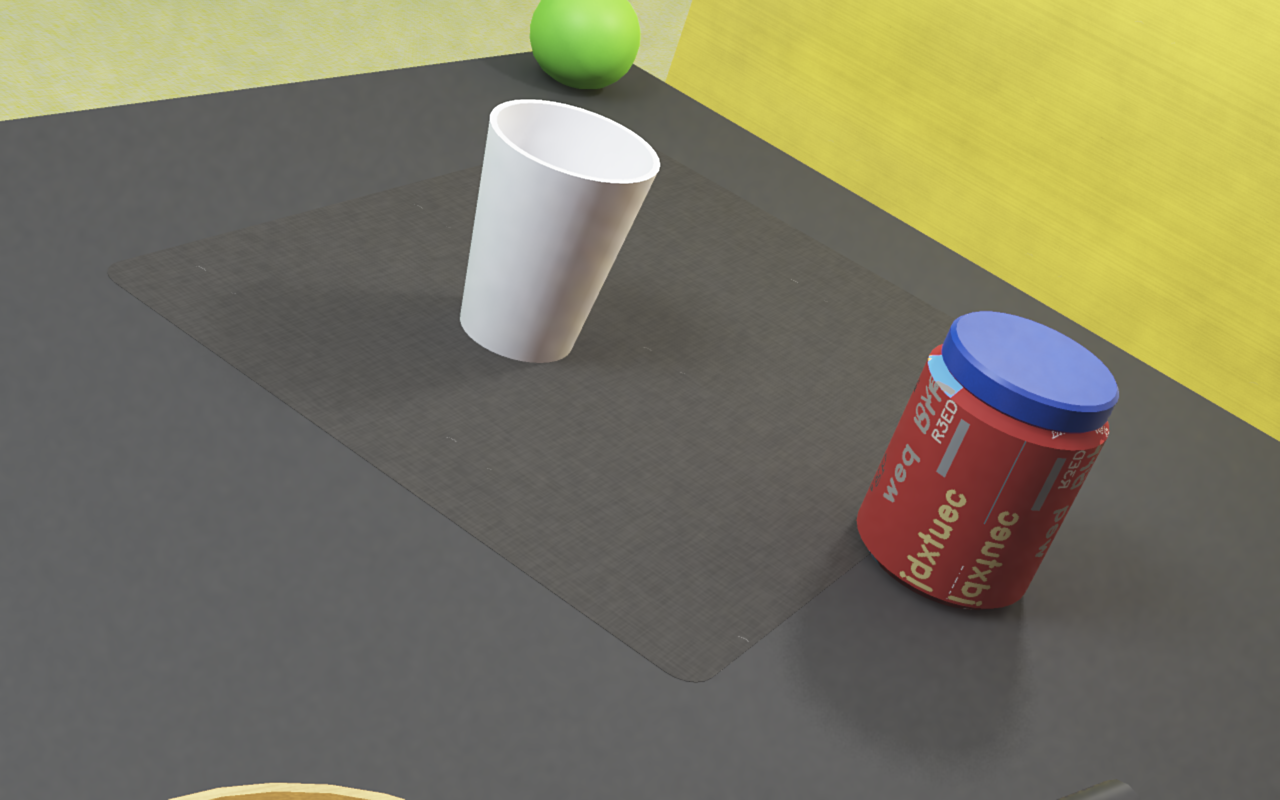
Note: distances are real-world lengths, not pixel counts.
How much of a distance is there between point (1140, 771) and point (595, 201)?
0.354 metres

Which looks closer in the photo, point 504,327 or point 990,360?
point 990,360

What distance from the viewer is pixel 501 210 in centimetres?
82.7

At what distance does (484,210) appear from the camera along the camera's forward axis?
2.754 ft

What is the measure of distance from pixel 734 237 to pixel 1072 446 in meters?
0.374

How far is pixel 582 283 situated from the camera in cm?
84.7

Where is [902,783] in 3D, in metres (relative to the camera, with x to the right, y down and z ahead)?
(0.104, 0.152, 0.680)

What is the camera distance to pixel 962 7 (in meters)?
1.270

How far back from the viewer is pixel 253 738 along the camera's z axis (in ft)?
1.948

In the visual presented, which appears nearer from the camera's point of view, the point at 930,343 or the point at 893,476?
the point at 893,476

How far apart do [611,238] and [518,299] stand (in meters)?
0.055

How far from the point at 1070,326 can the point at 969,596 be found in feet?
1.273

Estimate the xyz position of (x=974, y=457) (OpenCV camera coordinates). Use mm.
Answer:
(147, 25, 756)

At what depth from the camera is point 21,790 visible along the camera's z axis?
0.544 meters

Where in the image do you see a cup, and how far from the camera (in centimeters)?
[549, 224], 81.9 centimeters

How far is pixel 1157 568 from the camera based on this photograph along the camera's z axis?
889mm

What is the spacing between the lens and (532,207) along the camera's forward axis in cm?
81.6

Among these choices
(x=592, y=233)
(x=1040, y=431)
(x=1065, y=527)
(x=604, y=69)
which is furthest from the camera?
(x=604, y=69)
